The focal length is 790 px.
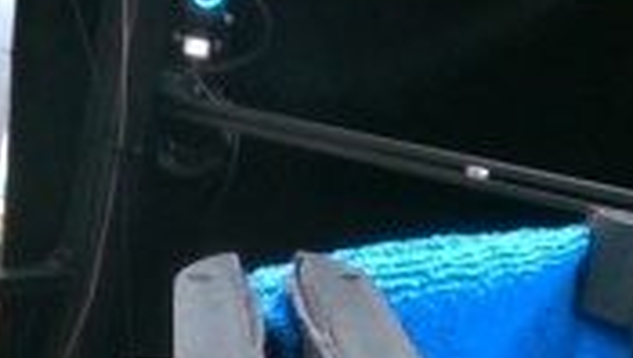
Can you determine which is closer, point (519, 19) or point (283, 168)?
point (519, 19)

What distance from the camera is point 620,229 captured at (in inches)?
7.67

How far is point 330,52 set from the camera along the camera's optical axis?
4.163 feet

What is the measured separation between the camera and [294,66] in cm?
130.0

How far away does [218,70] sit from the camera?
4.412ft

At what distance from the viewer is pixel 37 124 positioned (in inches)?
48.83

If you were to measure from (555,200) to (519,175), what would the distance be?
55 mm

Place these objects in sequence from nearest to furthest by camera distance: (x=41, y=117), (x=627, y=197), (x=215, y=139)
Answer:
(x=627, y=197) < (x=41, y=117) < (x=215, y=139)

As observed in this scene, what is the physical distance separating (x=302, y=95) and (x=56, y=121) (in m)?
0.401

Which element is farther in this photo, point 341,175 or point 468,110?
point 341,175

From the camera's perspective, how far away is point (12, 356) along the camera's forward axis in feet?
4.221

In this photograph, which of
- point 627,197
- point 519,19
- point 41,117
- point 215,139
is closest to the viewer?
point 627,197

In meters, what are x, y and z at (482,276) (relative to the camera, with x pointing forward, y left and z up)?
(0.171, -0.034, -0.021)

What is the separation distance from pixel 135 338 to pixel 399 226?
528 millimetres

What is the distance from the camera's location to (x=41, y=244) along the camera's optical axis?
1282 mm

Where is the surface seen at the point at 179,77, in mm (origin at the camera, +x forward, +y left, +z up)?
(1329, 234, 169)

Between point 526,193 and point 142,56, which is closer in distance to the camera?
point 526,193

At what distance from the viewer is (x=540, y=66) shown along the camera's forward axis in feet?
3.626

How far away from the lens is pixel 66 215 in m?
1.302

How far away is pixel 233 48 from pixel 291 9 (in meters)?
0.120

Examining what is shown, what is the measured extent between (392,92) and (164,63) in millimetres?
383

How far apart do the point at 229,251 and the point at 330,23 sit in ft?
1.379

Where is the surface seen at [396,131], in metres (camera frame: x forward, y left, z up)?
(1.205, -0.110, 0.065)
